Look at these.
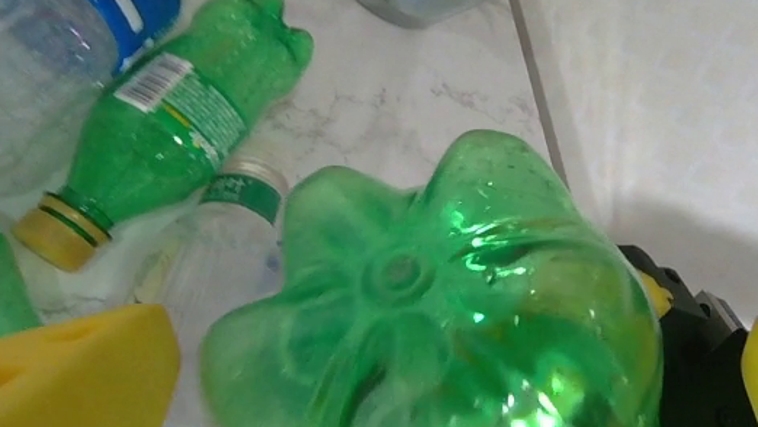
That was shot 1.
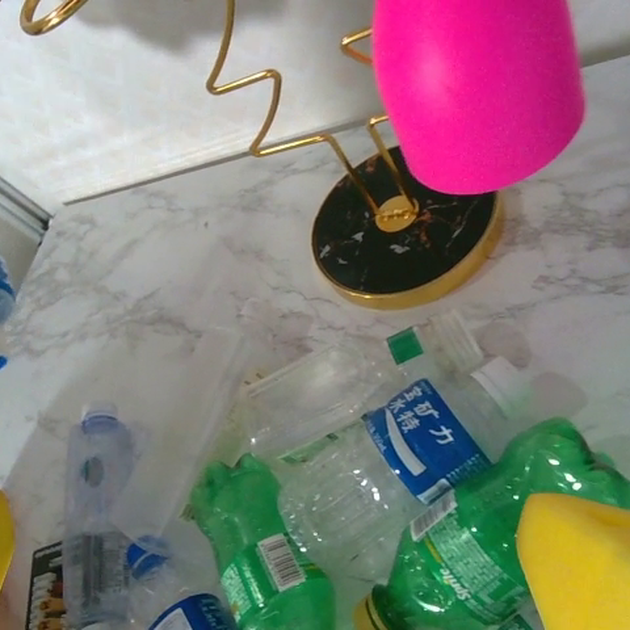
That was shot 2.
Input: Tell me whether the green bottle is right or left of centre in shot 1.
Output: Left
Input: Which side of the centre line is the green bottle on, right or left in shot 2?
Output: Right
